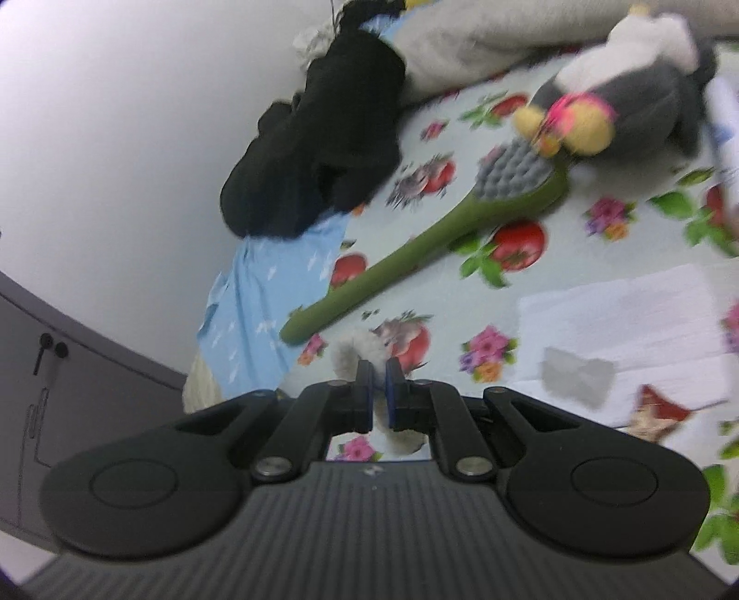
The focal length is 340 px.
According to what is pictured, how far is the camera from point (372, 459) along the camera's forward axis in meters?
0.316

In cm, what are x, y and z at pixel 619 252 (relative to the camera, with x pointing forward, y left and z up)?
(26.0, -22.7, 3.0)

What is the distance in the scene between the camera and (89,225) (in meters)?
0.872

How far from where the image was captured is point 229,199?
0.776m

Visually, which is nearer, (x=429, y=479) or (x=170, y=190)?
(x=429, y=479)

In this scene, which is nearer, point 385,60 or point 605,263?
point 605,263

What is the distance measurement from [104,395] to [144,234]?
1.939 feet

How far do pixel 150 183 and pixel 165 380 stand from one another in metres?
0.731

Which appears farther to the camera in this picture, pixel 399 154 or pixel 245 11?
pixel 245 11

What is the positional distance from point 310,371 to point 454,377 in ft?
0.662

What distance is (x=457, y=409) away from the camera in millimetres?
79

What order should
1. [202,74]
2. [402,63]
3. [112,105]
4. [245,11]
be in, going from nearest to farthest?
[402,63] < [112,105] < [202,74] < [245,11]

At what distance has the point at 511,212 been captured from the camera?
0.341 meters

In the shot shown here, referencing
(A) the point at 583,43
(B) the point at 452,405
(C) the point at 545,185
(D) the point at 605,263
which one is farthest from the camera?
(A) the point at 583,43

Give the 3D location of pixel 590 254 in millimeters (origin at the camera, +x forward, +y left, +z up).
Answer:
(281, -205, 29)

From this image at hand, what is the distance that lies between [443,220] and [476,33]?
0.385 m

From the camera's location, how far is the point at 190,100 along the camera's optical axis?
3.721ft

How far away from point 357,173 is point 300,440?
1.698 ft

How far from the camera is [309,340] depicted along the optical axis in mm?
475

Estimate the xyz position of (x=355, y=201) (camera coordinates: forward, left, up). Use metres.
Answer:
(0.565, 0.033, 0.139)

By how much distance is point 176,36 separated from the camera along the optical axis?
1.024 metres

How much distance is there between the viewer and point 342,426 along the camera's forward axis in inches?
3.54

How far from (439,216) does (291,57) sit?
1655 mm
